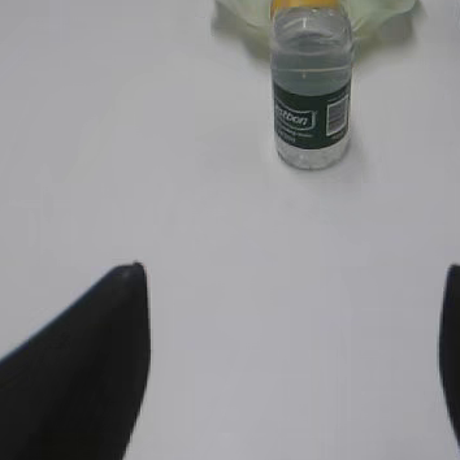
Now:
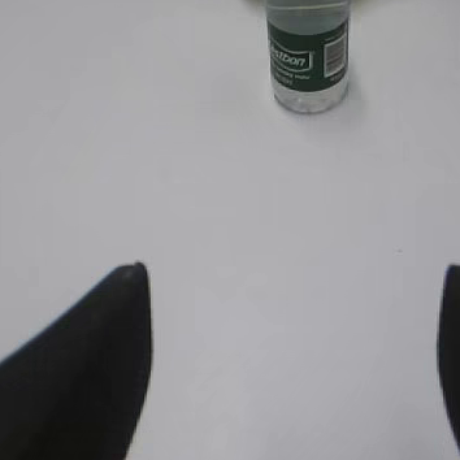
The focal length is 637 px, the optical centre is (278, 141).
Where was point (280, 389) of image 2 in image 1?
[276, 447]
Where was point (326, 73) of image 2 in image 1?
[328, 132]
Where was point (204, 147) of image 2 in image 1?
[207, 200]
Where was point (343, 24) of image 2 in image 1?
[345, 86]
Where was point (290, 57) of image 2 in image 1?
[293, 116]
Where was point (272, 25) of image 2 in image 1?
[277, 85]
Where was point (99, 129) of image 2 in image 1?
[105, 180]
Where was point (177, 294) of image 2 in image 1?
[177, 347]
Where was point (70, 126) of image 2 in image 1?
[78, 176]
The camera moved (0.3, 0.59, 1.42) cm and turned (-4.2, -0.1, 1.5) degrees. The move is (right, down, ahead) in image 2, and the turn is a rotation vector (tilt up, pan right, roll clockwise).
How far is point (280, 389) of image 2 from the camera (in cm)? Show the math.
In image 1: (276, 447)
Lens distortion: small
With the camera's turn undone = (276, 447) rotated by (4.2, 0.1, -1.5) degrees = (284, 391)
Disparity in x = 284 - 280 = 4 px, too small to triangulate
Depth by eye ≈ 34.8 cm
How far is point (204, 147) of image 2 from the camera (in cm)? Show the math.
In image 1: (207, 200)
Lens distortion: small
With the camera's turn undone = (207, 200) rotated by (4.2, 0.1, -1.5) degrees = (209, 155)
Disparity in y = 155 - 147 = 8 px, too small to triangulate
Depth by eye ≈ 46.4 cm
